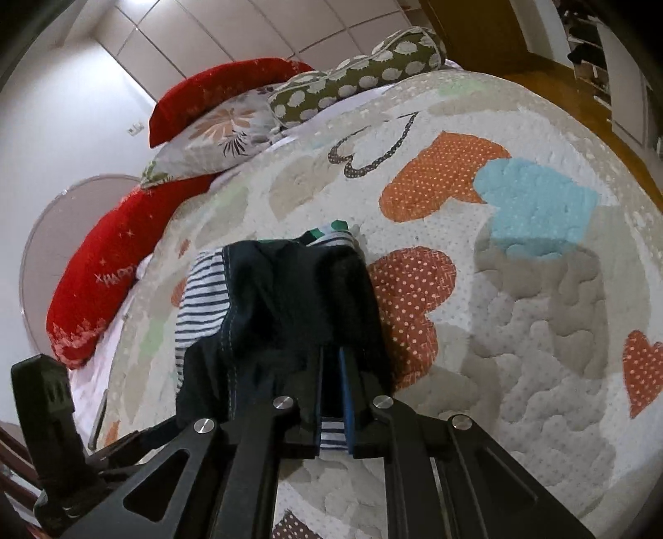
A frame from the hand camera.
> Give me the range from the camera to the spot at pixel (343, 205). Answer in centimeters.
22.4 cm
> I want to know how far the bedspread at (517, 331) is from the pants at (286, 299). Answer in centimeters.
11.9 cm
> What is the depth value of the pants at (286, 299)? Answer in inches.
5.2 in
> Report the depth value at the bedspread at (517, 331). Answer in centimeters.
9.6 cm
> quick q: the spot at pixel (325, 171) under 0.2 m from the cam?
no
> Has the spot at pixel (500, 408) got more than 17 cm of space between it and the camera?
no
